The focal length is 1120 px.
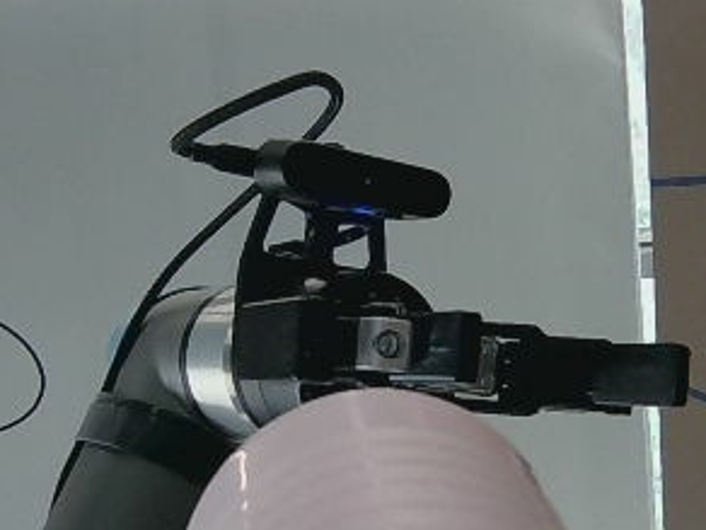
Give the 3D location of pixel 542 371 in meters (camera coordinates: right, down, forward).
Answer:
(0.074, 0.041, 0.436)

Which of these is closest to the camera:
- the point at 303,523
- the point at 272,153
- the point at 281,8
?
the point at 303,523

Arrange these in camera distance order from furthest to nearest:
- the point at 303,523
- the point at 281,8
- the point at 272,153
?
the point at 281,8, the point at 272,153, the point at 303,523

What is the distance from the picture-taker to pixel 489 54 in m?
1.823

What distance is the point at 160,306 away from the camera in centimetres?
53.8

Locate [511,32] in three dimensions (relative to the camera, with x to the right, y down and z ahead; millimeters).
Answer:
(252, -368, 1820)

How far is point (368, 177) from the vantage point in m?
0.500

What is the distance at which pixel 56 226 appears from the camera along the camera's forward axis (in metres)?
1.802

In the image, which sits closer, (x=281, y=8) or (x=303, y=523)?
(x=303, y=523)

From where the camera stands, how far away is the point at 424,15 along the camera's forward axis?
1808 mm

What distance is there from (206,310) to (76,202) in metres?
1.361

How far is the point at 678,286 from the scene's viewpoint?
1304 mm

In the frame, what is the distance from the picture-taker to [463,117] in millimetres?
1834

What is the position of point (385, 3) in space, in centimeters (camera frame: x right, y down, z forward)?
(5.1, -40.9, 180.0)

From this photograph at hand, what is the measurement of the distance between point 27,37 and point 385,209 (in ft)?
4.572

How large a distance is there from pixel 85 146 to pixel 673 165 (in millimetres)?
935

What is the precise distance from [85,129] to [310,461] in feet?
5.532

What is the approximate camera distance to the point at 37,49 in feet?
5.778

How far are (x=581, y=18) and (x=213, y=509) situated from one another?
5.724 ft

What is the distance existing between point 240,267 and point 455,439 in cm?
31.4

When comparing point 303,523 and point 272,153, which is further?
point 272,153

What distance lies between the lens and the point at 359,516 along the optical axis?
0.150 metres
